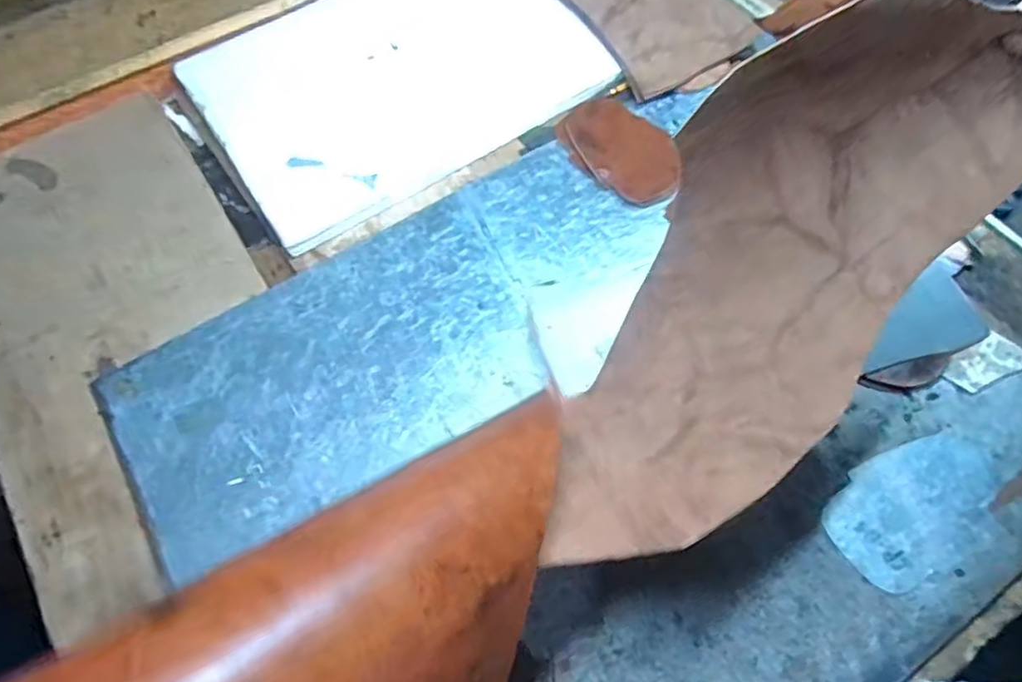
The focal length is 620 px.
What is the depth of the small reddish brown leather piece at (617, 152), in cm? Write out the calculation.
Opposite edges: (567, 114), (678, 188)
True size ≈ 15.7 cm
Apparent size = √((678 − 567)² + (188 − 114)²) = 133 px
Distance = focal length × true size ÷ apparent size = 620 × 15.7 ÷ 133 = 73.2 cm
